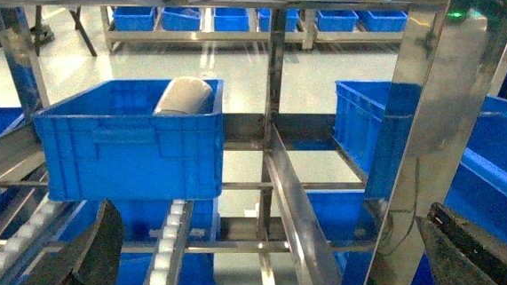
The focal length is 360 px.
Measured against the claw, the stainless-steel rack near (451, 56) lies right.
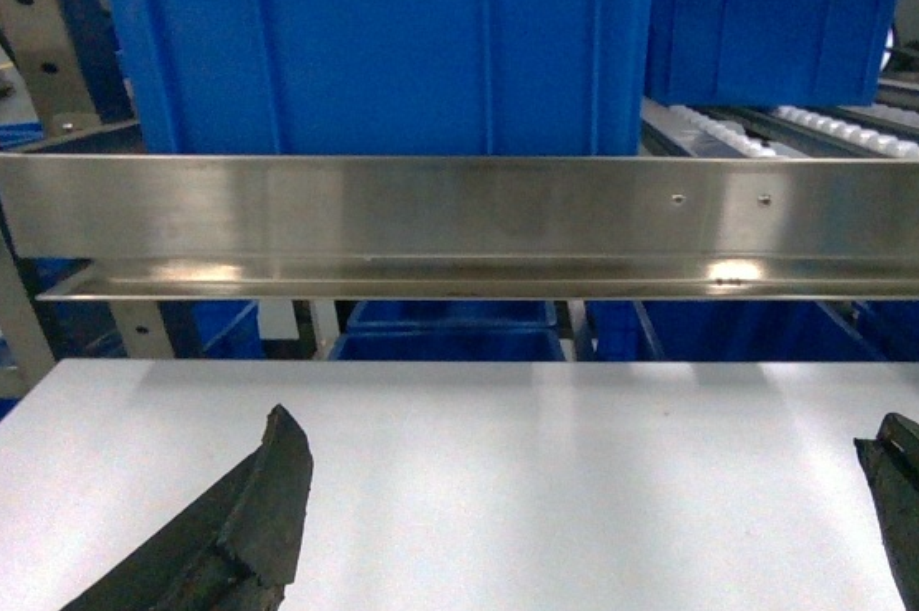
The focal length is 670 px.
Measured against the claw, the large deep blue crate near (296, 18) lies left.
